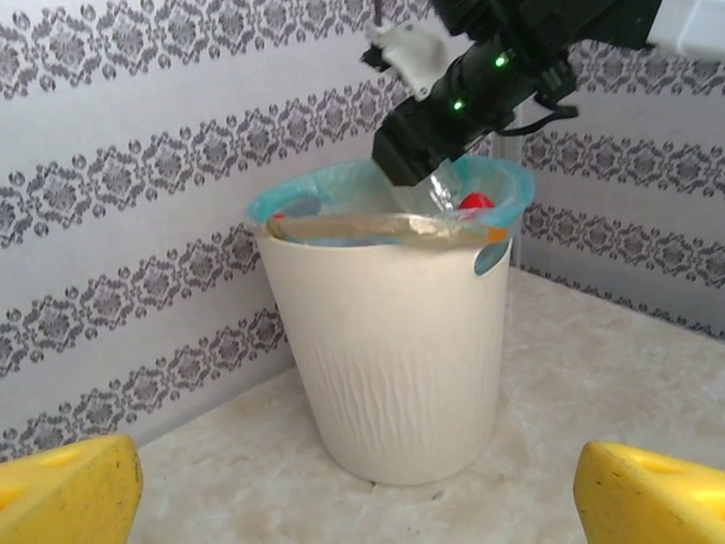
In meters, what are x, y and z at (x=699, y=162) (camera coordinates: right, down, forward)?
(0.456, -0.148, 0.679)

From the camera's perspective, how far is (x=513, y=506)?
0.498 meters

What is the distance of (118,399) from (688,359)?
73.9cm

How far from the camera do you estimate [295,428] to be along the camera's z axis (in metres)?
0.640

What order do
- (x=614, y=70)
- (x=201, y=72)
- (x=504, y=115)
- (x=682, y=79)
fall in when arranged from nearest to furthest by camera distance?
(x=504, y=115) < (x=201, y=72) < (x=682, y=79) < (x=614, y=70)

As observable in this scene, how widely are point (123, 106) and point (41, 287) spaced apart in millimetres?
217

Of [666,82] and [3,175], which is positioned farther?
[666,82]

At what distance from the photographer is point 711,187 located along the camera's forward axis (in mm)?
677

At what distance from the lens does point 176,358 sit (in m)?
0.654

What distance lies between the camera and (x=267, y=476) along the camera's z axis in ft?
1.886

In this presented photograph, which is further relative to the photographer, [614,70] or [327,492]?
[614,70]

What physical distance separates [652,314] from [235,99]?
0.718 metres

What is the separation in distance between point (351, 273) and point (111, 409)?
41.5 centimetres

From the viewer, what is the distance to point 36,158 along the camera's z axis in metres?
0.498

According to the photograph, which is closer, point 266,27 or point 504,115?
point 504,115

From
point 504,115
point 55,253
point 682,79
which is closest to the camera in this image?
point 504,115

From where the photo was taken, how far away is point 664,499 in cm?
6.9

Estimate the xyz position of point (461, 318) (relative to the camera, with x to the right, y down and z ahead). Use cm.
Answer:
(8.6, 4.0, 43.6)

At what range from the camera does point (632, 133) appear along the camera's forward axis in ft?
2.414

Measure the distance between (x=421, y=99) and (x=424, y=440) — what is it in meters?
0.325

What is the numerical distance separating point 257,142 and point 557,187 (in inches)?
20.78

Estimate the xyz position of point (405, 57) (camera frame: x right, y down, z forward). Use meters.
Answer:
(0.037, -0.183, 0.429)

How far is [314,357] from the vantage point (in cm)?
48.5
